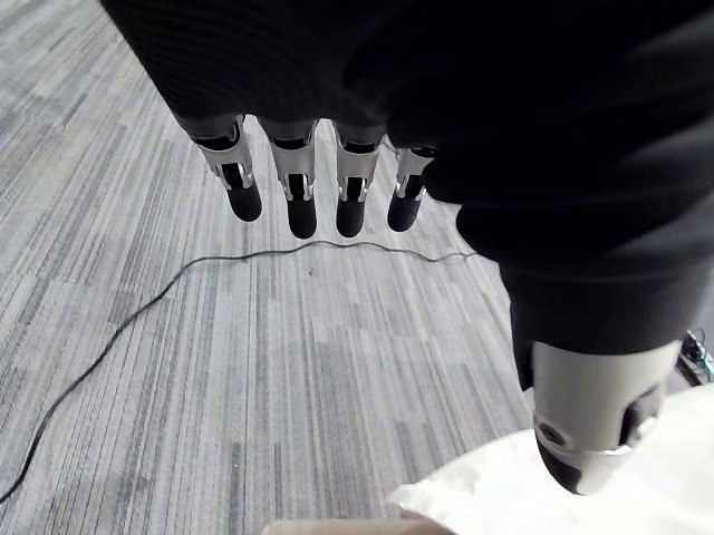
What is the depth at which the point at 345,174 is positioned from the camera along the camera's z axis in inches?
5.94

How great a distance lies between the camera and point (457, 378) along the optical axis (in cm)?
83.1

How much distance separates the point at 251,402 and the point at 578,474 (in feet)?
2.052

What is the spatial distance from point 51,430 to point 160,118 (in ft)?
2.967

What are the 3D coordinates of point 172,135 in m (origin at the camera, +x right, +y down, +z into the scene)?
(-0.571, -0.422, 0.998)

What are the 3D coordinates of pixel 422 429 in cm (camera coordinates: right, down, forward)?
(11.8, 31.8, 71.0)

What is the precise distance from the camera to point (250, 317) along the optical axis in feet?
2.373

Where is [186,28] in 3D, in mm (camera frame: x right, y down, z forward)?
(-33, -46, 62)

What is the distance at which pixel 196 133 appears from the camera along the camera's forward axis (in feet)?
0.342

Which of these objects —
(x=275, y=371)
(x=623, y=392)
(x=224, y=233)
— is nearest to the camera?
(x=623, y=392)

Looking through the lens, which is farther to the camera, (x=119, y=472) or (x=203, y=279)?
(x=203, y=279)

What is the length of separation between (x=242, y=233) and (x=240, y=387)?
401mm

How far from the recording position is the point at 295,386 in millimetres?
673

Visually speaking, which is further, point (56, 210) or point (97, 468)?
point (56, 210)

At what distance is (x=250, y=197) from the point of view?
15.7 centimetres

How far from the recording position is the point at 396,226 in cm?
19.4

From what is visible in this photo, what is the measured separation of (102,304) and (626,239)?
30.73 inches

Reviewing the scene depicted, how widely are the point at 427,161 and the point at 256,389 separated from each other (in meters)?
0.619

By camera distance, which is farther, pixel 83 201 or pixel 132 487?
pixel 83 201

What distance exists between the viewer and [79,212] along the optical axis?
71.4cm

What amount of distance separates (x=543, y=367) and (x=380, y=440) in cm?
66.3

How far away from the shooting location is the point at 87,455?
1.613ft

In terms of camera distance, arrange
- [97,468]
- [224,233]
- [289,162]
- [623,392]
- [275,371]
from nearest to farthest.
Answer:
[623,392] < [289,162] < [97,468] < [275,371] < [224,233]
